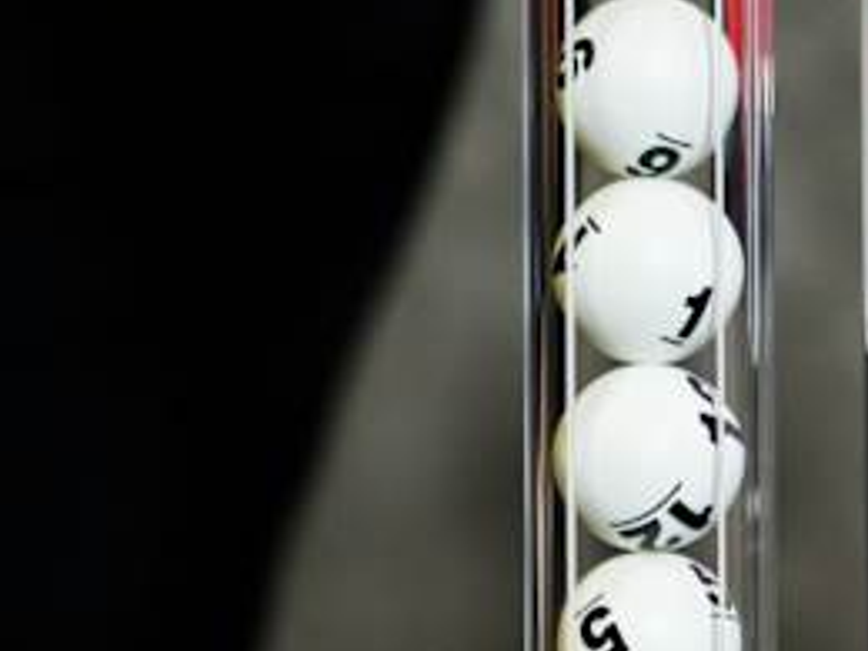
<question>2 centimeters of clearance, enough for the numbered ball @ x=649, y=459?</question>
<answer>no</answer>
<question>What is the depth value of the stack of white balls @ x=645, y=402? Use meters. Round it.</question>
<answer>0.98 meters</answer>
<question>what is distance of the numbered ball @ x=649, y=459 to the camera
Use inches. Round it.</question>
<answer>39 inches</answer>
